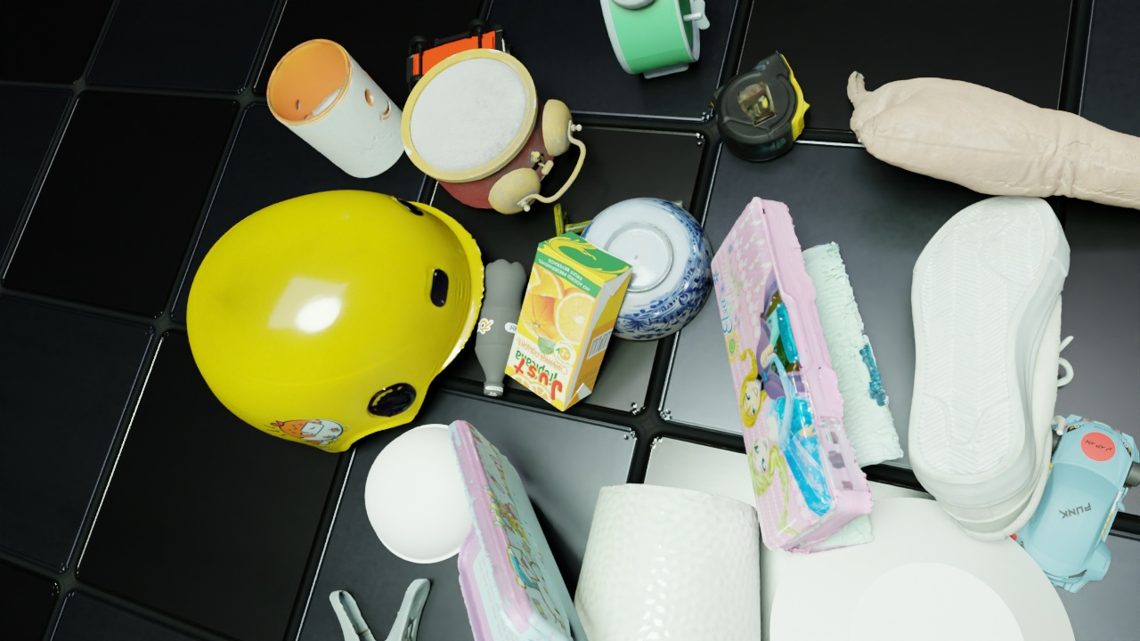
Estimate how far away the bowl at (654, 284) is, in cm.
61.9
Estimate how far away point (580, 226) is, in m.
0.65
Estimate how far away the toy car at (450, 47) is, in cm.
74.4
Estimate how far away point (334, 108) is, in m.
0.69
